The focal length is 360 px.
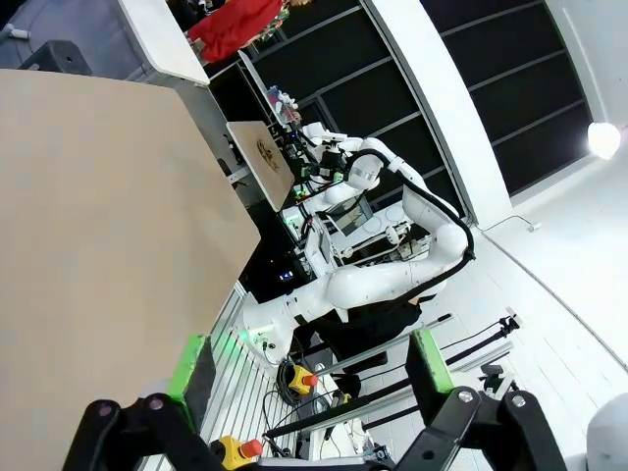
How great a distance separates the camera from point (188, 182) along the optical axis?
86.6cm

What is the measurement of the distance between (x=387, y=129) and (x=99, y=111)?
14.372 ft

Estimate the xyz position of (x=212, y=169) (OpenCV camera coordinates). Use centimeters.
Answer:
(-31.0, -22.2, 105.6)

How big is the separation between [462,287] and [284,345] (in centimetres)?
302.3

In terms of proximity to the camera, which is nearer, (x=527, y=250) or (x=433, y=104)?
(x=527, y=250)

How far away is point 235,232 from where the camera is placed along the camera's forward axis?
3.303 ft

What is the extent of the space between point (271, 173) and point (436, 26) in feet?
10.933

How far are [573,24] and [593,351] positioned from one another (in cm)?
414.1

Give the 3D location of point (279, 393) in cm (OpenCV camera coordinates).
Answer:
(-10.8, 49.0, 106.8)

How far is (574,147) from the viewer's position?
4206 mm

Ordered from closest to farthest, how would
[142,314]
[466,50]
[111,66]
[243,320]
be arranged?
[142,314], [243,320], [111,66], [466,50]

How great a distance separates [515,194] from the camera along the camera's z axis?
178.83 inches

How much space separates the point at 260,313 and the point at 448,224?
0.612 metres

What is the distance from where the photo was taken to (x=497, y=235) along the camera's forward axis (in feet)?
13.444

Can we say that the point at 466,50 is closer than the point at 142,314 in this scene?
No

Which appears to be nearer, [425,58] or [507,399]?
[507,399]

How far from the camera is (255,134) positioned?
7.606ft

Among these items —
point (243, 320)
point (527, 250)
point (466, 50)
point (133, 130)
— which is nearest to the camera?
point (133, 130)

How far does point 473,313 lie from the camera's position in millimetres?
3097

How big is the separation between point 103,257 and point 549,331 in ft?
9.408

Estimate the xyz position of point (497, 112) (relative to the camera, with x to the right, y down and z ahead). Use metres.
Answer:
(2.501, -1.741, 4.150)

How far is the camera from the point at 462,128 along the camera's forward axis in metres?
4.270

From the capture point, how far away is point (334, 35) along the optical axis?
4100 mm
